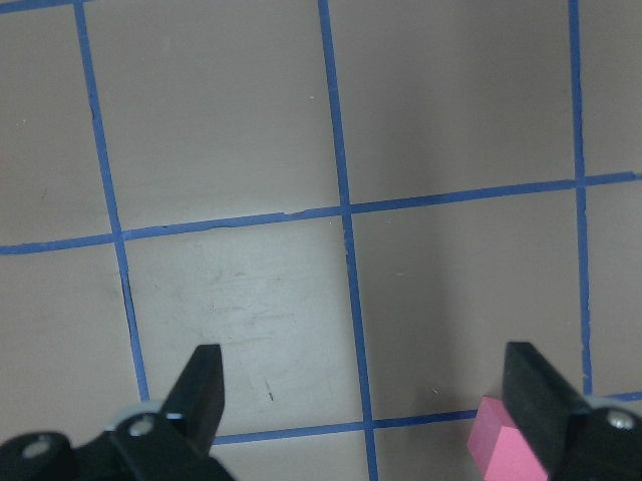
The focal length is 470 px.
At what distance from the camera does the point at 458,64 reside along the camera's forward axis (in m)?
0.46

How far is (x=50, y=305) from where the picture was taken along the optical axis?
496 millimetres

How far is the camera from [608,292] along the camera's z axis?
488 mm

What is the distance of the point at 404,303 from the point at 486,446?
160 mm

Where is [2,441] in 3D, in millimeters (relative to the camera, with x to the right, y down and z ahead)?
(-364, 226, 519)

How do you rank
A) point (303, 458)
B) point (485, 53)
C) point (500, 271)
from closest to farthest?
point (485, 53)
point (500, 271)
point (303, 458)

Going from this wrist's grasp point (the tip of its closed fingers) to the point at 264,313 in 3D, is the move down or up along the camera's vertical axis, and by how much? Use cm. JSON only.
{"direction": "down", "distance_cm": 4.0}

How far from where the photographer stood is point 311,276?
0.49m

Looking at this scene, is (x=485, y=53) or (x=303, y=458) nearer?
(x=485, y=53)

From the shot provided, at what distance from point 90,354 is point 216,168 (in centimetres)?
24.3

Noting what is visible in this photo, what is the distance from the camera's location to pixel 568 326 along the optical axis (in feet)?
1.62

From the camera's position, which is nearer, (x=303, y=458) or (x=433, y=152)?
(x=433, y=152)

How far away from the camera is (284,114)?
0.47 meters

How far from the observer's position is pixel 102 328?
1.637 ft

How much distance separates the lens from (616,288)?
0.49 metres

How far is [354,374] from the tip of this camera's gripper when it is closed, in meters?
0.36

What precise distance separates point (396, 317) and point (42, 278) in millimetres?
375

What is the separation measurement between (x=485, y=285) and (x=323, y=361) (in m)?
0.19

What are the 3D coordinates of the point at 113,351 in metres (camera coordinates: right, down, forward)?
(-0.231, 0.121, 0.502)

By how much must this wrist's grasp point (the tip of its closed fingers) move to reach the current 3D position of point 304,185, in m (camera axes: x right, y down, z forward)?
(-0.037, -0.092, 0.317)

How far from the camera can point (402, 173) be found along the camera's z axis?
473mm

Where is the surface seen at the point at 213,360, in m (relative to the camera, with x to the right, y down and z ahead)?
(-0.033, 0.034, 0.133)

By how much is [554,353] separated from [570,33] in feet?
1.07

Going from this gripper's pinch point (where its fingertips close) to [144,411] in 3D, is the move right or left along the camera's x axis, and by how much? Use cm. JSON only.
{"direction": "left", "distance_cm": 5.3}

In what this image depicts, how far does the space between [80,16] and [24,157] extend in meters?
0.15

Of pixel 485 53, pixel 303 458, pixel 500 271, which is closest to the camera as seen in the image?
pixel 485 53

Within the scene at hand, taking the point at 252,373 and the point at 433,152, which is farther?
the point at 252,373
